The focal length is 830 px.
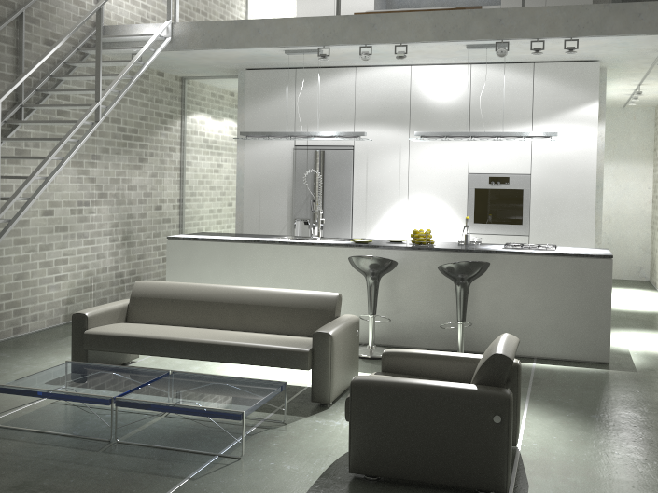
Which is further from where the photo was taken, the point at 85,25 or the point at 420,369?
the point at 85,25

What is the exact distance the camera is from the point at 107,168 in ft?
31.2

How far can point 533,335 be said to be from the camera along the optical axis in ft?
25.3

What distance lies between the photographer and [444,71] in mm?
9630

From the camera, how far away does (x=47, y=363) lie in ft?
22.8

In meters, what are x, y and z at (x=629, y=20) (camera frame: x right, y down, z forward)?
(2.78, -2.09, 7.66)

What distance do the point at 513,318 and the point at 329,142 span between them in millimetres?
3473

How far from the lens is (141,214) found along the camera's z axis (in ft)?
33.9

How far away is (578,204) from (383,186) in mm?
2225

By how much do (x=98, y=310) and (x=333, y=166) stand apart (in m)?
4.28

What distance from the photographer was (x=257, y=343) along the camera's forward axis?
5.92 meters

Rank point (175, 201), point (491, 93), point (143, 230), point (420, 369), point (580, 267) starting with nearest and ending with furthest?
point (420, 369)
point (580, 267)
point (491, 93)
point (143, 230)
point (175, 201)

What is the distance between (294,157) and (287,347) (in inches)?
184

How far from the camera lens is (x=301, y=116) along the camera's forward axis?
33.3 ft

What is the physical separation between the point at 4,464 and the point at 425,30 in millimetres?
5661

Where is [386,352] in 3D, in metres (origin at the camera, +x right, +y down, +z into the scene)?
(0.36, 0.66, 5.18)

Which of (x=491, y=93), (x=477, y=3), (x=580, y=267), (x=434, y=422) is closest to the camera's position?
(x=434, y=422)

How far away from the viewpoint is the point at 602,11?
25.3ft

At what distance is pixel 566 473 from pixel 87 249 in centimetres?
617

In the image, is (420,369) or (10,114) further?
(10,114)

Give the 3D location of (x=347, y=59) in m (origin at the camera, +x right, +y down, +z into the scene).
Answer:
(0.21, -2.15, 9.40)

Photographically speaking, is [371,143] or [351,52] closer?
[351,52]

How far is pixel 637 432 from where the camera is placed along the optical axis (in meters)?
5.47
